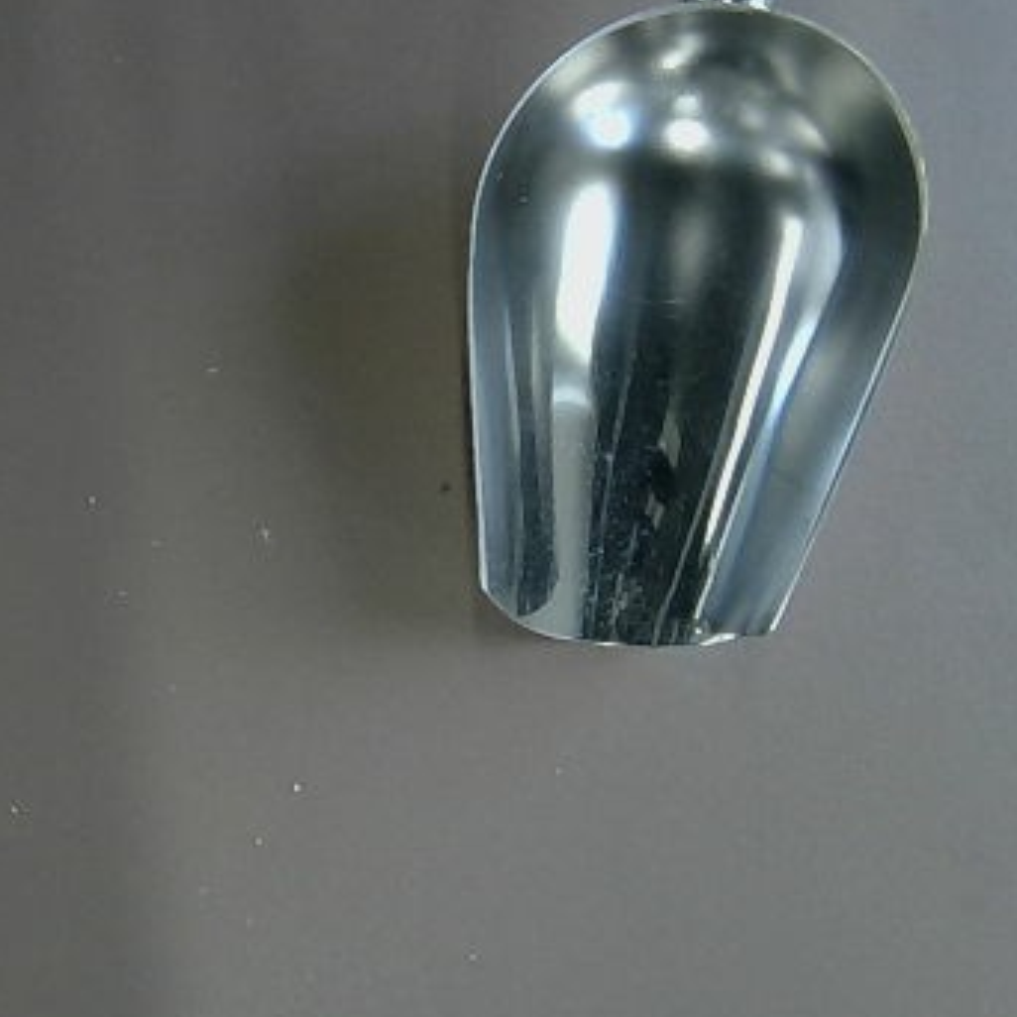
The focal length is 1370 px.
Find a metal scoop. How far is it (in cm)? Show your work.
Position in the image: (697, 224)
Edge pixels: (474, 211), (923, 211)
Apparent span = 923 − 474 = 449 px
True span ≈ 9.5 cm
Distance from the camera = focal length × true span / apparent span = 1370 × 9.5 / 449 = 29.0 cm
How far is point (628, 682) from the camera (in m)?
0.340
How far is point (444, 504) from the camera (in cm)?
33.8
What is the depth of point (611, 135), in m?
0.300
